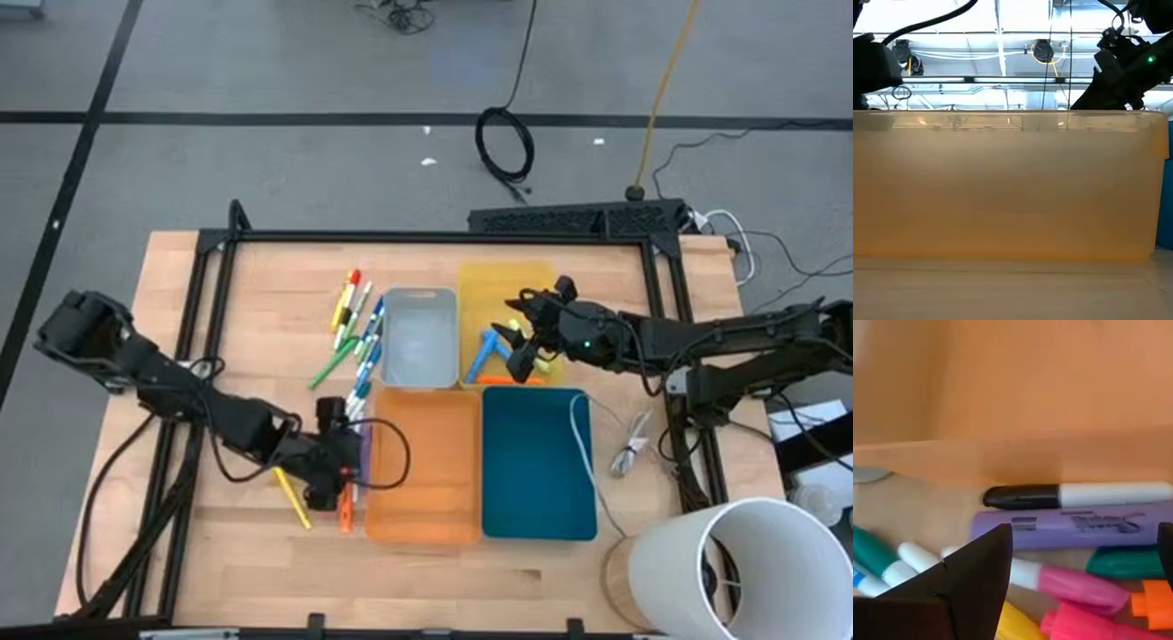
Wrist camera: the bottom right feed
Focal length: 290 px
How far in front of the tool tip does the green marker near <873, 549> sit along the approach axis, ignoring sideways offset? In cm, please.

2.9 centimetres

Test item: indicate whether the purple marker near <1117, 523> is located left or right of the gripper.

right

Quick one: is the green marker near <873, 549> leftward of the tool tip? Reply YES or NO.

YES

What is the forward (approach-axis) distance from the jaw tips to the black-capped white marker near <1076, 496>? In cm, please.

2.3 centimetres

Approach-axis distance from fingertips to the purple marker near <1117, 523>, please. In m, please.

0.012 metres

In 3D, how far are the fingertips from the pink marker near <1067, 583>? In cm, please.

2.5 centimetres

